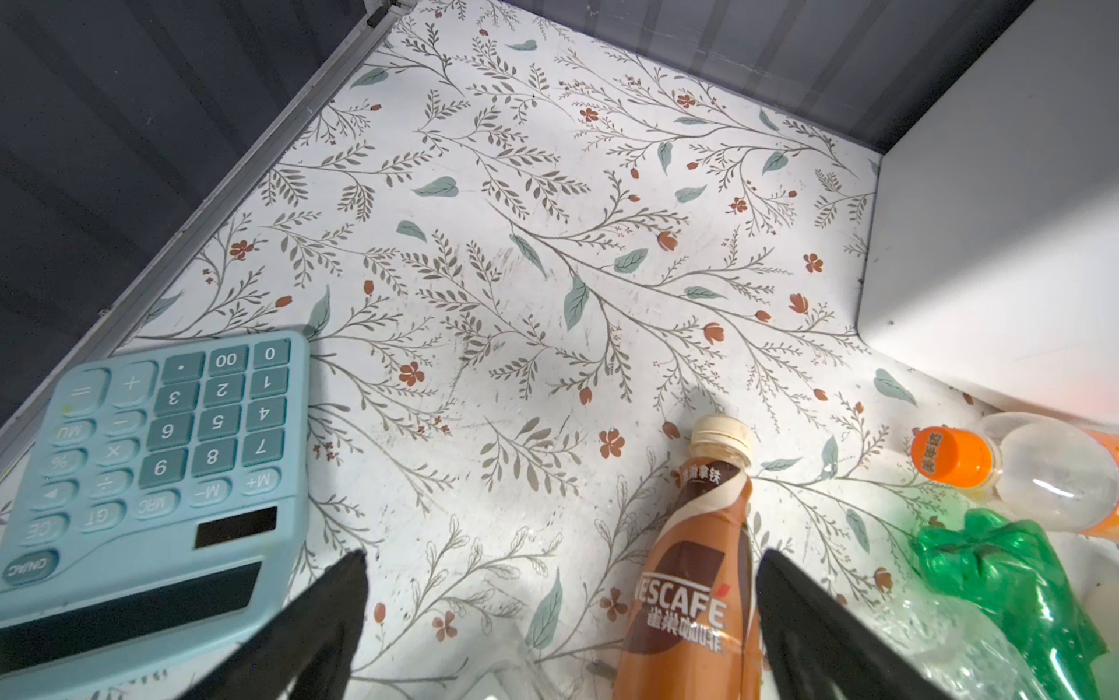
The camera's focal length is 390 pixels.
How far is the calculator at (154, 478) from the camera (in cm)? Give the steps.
Physical span ≈ 14.7 cm
Edges: (154, 350), (154, 669)
Apparent span = 669 − 350 = 319 px
Distance from the camera = focal length × physical span / apparent span = 390 × 14.7 / 319 = 18.0 cm
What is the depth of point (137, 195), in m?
0.27
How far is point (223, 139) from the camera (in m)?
0.32
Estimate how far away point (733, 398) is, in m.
0.26
